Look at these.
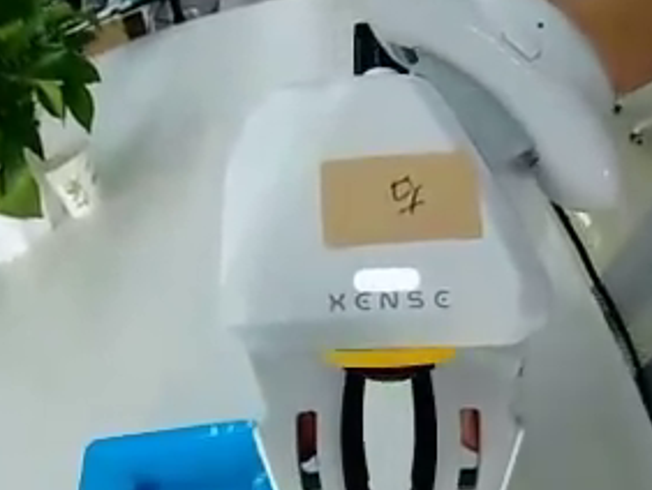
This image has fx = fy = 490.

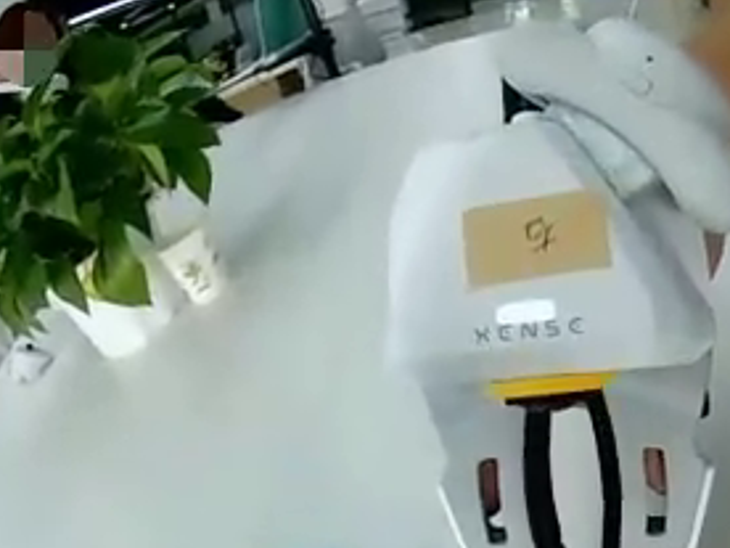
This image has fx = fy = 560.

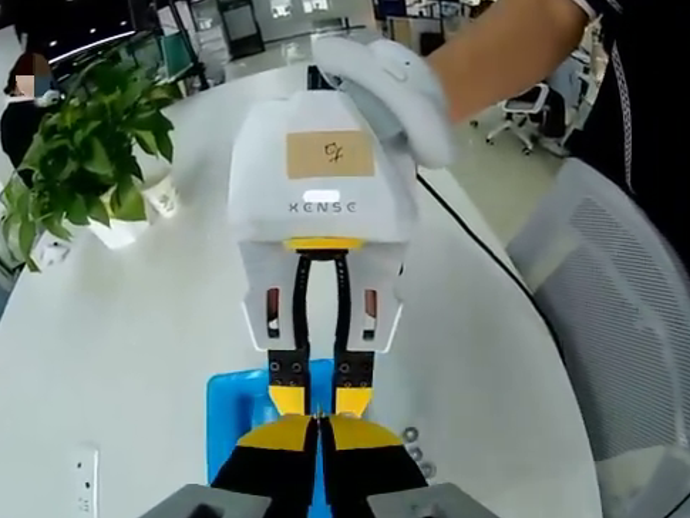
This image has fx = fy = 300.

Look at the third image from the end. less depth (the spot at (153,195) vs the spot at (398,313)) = spot at (398,313)
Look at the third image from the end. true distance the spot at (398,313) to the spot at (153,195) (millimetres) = 552
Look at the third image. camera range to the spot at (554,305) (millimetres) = 331
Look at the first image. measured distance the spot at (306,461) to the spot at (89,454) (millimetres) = 188
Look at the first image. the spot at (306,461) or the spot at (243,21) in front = spot at (306,461)
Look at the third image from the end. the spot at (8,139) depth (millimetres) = 436
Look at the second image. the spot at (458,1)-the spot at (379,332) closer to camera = spot at (379,332)
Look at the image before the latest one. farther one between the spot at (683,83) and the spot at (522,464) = spot at (522,464)
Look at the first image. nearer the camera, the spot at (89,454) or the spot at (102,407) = spot at (89,454)
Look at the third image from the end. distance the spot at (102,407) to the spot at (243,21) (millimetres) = 1203
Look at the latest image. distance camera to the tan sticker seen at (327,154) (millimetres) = 85
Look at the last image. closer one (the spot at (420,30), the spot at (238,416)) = spot at (238,416)
